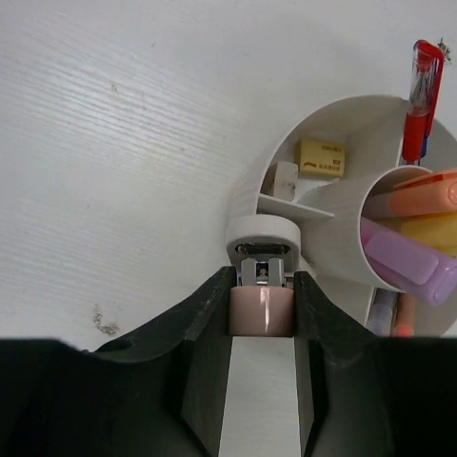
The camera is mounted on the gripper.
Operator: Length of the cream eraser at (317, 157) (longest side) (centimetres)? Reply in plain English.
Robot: The length of the cream eraser at (317, 157) is about 3.5 centimetres.
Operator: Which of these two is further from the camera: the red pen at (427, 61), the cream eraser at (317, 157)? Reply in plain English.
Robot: Out of the red pen at (427, 61) and the cream eraser at (317, 157), the one further from the camera is the cream eraser.
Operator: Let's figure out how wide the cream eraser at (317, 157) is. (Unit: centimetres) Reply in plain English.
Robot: The real-world width of the cream eraser at (317, 157) is close to 2.2 centimetres.
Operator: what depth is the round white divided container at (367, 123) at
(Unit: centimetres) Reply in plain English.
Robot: The z-distance from the camera to the round white divided container at (367, 123) is 22.8 centimetres.
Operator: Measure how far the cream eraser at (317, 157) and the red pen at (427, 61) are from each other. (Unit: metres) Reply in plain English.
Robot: Measured in 3D, the distance from the cream eraser at (317, 157) to the red pen at (427, 61) is 0.095 metres.
